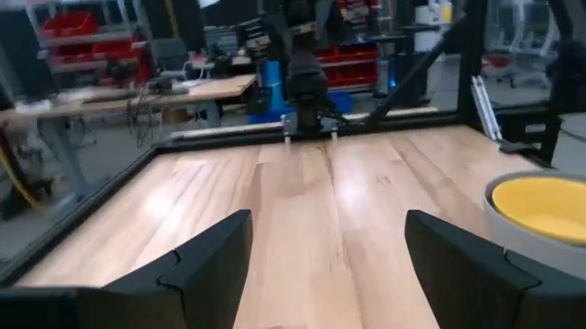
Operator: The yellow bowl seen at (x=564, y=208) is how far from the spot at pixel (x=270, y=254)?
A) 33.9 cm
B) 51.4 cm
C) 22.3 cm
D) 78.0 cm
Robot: A) 33.9 cm
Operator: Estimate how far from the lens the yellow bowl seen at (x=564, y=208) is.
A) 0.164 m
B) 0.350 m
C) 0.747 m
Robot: B) 0.350 m
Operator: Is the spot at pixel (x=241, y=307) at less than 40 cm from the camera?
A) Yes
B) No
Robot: A) Yes
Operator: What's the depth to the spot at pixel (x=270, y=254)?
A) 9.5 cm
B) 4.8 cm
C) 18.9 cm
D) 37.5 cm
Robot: D) 37.5 cm
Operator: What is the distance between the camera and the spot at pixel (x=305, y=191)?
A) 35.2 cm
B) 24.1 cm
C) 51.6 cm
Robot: C) 51.6 cm
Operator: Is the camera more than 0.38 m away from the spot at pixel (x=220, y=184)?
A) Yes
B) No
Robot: A) Yes
